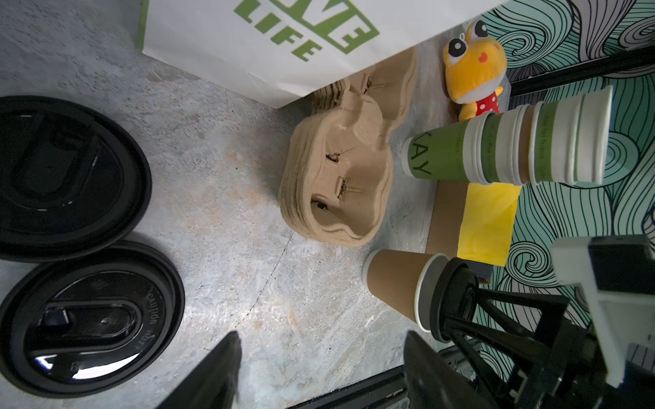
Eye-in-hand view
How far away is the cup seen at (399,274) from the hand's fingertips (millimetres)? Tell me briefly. Distance is 208 mm.
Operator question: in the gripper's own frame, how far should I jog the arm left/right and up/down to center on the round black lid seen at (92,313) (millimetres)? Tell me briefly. Move the gripper 137 mm left and 25 mm down.
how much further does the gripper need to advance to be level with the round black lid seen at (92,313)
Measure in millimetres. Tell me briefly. 37 mm along the approach axis.
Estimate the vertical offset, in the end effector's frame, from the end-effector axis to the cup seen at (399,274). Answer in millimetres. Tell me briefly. It's 102 mm down.
